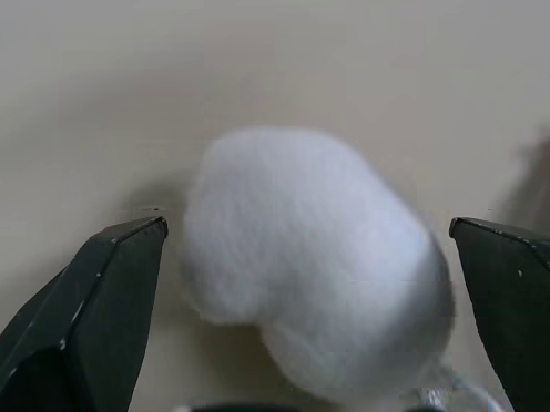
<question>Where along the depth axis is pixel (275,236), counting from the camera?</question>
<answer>Pixel (275,236) sits about 88 mm away.</answer>
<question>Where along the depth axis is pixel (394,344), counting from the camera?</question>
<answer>Pixel (394,344) sits about 85 mm away.</answer>
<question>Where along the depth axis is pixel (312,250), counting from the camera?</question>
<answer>Pixel (312,250) sits about 86 mm away.</answer>
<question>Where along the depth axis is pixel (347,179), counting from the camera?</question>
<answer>Pixel (347,179) sits about 91 mm away.</answer>
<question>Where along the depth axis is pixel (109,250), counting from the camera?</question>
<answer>Pixel (109,250) sits about 73 mm away.</answer>
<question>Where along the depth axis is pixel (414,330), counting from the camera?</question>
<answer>Pixel (414,330) sits about 85 mm away.</answer>
